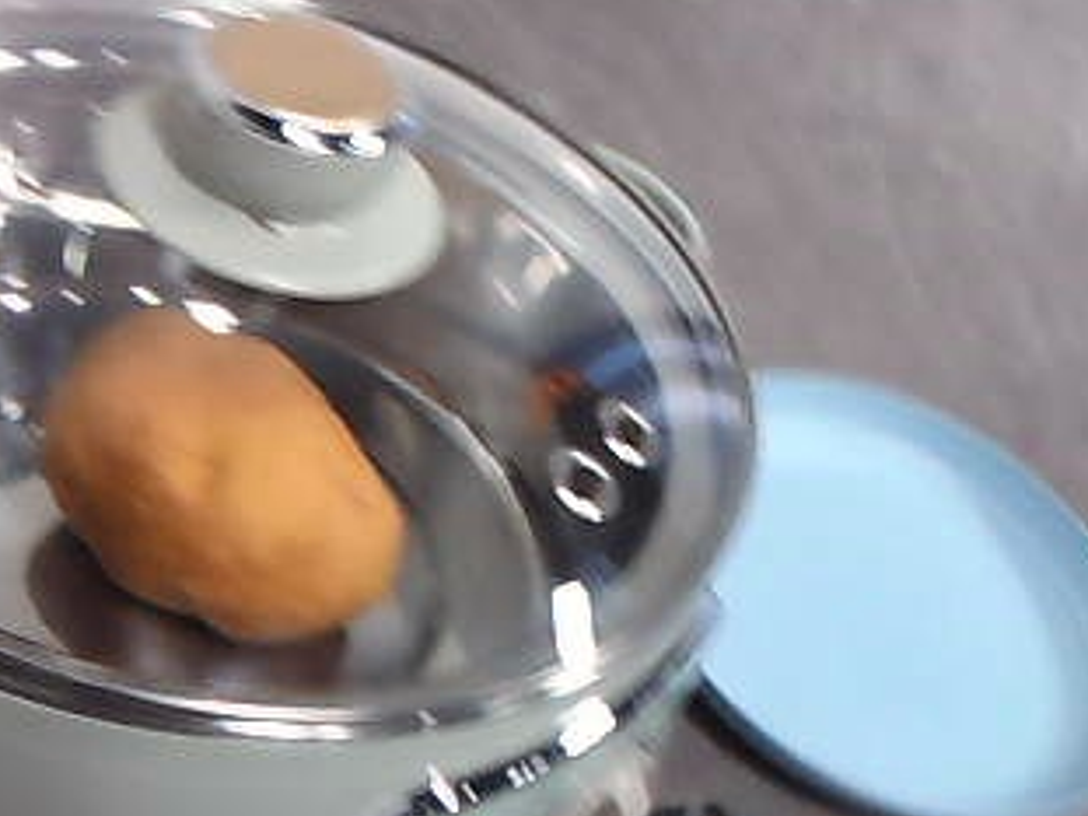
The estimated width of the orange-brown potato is 2.5 inches.
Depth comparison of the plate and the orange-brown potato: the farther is the plate.
